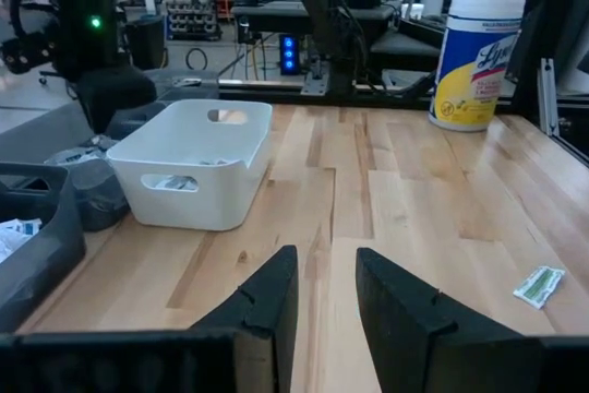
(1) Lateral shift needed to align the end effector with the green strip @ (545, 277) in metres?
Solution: right 0.212 m
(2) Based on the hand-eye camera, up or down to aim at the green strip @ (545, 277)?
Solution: down
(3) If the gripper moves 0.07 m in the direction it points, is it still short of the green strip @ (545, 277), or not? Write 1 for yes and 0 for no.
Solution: 1
